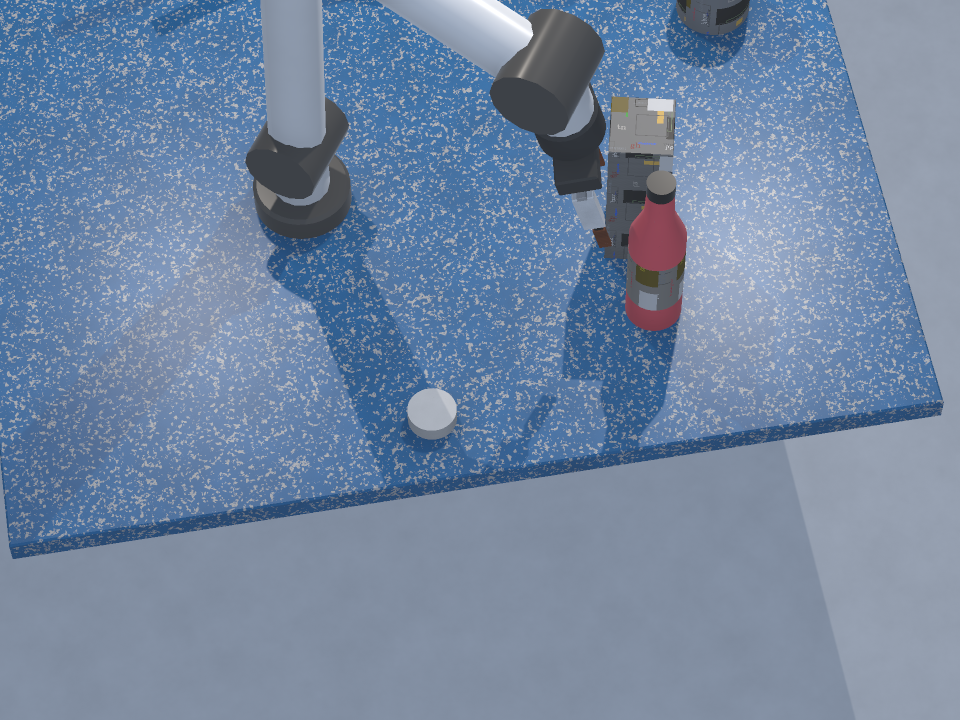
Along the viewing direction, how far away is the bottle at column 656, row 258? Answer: Its depth is about 3.18 metres.
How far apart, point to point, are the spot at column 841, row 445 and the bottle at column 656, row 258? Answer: The distance is about 0.99 metres.
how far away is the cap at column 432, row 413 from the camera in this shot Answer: It's about 3.23 metres away.
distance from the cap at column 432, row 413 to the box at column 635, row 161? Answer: Just about 0.33 metres.
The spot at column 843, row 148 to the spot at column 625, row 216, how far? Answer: They're about 0.30 metres apart.
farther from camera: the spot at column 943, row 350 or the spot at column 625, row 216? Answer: The spot at column 943, row 350, it's more distant.
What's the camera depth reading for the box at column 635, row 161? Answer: About 3.19 metres from the camera.
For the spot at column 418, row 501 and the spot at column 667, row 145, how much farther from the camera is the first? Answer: Looks like 0.88 metres.
